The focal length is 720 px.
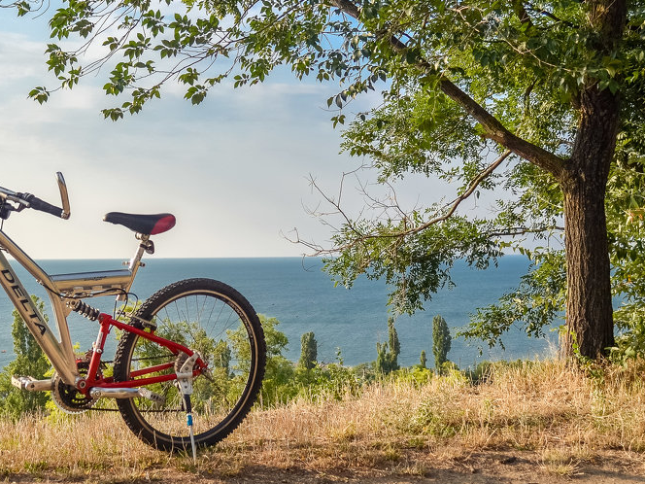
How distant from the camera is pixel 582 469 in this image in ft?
16.3

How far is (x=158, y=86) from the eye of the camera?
7297 millimetres

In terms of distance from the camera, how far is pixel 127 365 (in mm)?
4418

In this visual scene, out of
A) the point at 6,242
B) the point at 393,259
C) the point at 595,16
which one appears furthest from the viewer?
the point at 393,259

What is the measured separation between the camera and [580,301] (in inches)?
341

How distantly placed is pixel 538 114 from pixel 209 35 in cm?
565

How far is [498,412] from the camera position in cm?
610

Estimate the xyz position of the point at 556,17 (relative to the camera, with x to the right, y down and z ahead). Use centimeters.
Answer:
(310, -302, 1008)

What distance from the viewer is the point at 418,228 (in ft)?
39.9

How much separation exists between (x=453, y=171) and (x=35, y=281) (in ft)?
32.9

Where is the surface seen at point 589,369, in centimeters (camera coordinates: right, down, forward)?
(275, 133, 816)

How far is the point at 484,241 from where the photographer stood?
13.4 meters

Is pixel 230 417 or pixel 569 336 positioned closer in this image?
pixel 230 417

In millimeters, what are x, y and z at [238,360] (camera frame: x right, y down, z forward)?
(-639, 879, 5419)

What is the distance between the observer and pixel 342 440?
5.19 m

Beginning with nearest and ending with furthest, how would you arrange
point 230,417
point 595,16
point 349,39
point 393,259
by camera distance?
point 230,417 < point 349,39 < point 595,16 < point 393,259

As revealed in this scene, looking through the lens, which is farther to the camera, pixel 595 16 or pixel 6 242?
pixel 595 16

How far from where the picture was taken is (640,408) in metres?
6.21

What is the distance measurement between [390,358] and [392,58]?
55908mm

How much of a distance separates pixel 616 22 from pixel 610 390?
3.94 metres

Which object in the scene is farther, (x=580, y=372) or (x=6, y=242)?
(x=580, y=372)

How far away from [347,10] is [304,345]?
49.0 meters

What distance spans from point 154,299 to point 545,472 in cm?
268
